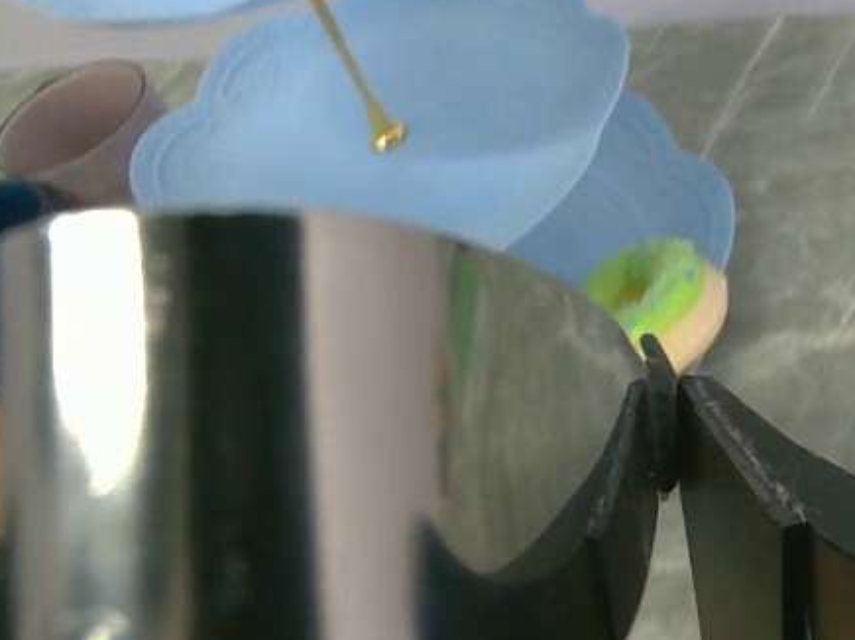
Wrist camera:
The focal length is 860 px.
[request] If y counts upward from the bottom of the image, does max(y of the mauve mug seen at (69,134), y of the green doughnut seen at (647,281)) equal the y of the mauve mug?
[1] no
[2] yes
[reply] 2
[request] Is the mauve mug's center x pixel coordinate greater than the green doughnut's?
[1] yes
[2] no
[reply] 2
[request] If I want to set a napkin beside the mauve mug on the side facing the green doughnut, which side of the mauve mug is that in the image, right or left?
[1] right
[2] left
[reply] 1
